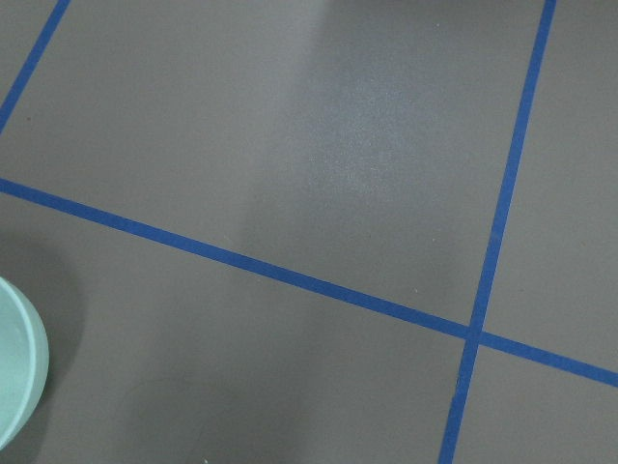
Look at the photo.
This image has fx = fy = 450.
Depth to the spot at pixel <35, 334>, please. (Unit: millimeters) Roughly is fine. 272 mm
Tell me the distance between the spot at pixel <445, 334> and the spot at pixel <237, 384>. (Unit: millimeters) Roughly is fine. 157 mm
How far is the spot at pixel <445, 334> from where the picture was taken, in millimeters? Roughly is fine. 331 mm
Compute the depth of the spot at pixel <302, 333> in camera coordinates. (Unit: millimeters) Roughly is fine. 328 mm
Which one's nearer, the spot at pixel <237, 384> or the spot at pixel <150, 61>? the spot at pixel <237, 384>
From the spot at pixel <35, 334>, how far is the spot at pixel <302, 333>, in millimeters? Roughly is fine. 173 mm
